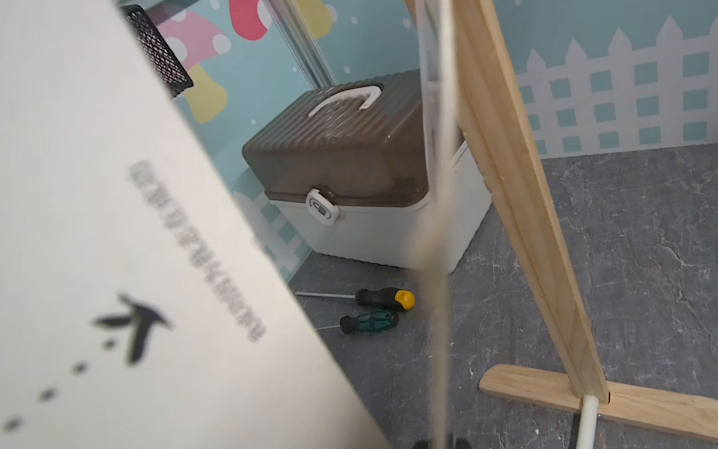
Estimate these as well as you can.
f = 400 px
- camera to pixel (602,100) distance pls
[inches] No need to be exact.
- 22 inches.
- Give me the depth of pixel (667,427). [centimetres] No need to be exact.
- 28 centimetres.
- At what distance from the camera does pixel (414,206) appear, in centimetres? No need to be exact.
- 48 centimetres.
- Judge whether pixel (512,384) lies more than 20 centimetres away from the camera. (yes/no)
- Yes.
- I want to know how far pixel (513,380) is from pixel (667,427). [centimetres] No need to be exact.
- 14 centimetres.
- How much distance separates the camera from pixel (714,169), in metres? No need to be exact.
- 0.44 metres.
